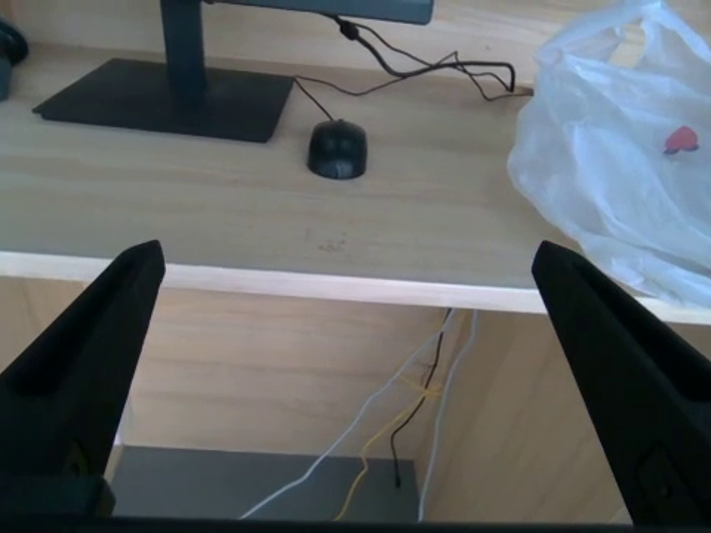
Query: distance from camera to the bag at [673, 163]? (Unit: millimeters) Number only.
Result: 314
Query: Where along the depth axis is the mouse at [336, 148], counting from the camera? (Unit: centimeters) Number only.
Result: 42.6
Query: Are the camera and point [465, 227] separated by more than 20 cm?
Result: yes
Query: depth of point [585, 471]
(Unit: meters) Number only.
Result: 0.591
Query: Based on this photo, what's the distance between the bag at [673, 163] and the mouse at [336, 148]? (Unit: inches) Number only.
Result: 9.5
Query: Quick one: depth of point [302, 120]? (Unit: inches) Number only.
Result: 20.8
